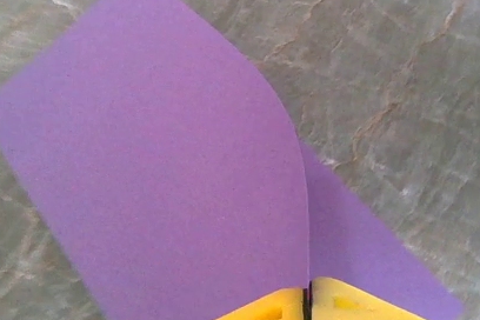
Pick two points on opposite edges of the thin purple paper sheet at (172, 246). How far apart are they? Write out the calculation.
True size ≈ 9.5 cm
Endpoints: (101, 309), (297, 139)
Size in the image = sqrt((297 - 101)^2 + (309 - 139)^2) = 259 px
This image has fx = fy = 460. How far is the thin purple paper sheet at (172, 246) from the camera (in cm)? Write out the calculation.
Distance = focal length * true size / size in the image = 460 * 9.5 / 259 = 16.9 cm
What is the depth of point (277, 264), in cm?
16.8
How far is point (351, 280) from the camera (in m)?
0.166
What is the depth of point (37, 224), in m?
0.178
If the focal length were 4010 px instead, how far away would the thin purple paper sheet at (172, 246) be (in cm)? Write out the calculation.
Distance = focal length * true size / size in the image = 4010 * 9.5 / 259 = 147.1 cm
